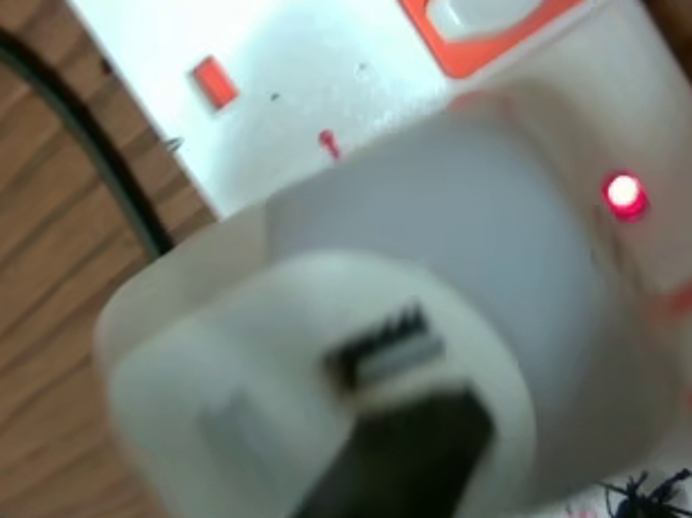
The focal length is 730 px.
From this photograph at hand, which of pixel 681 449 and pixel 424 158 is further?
pixel 681 449

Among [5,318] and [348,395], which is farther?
[5,318]

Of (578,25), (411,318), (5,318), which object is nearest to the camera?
(411,318)

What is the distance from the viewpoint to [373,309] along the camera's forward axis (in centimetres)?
7.2

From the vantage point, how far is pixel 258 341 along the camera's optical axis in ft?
0.257

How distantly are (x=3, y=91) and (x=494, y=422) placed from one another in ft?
0.422

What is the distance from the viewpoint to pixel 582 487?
0.079 metres

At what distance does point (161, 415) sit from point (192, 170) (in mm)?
41

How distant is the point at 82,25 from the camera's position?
13.9 centimetres

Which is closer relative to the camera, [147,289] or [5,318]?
[147,289]

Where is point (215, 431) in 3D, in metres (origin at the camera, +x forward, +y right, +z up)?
(0.085, -0.015, -0.020)

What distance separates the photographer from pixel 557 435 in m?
0.072

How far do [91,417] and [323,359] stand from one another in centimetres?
12.2

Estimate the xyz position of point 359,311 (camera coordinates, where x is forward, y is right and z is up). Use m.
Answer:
(0.073, 0.001, -0.005)

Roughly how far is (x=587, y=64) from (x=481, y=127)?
1.03 inches

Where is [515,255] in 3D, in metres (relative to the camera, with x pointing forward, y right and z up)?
(0.068, 0.015, 0.000)

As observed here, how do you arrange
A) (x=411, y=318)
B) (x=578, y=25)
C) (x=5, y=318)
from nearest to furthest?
(x=411, y=318), (x=578, y=25), (x=5, y=318)

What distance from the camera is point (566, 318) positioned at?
6.9cm

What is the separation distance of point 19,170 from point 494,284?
0.125 metres

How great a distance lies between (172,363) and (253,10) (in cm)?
4.9

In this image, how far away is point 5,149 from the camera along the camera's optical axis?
0.156 m

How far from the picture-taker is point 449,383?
7.1 centimetres

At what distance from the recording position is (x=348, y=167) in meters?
0.078
